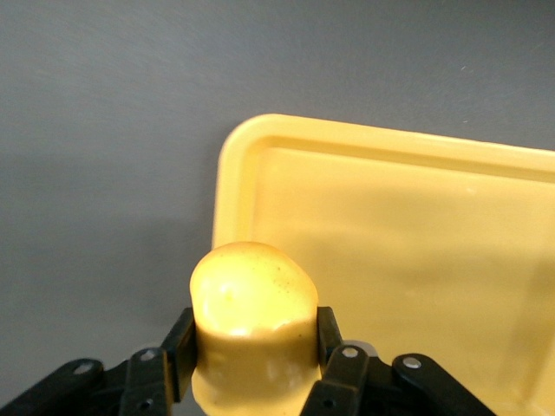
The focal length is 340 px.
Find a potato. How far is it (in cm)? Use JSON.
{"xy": [251, 294], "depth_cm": 13.4}
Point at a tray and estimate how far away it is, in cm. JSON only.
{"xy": [416, 259], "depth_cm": 27.4}
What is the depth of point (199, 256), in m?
0.277
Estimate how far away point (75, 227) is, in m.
0.270
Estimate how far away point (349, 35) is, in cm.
23.8
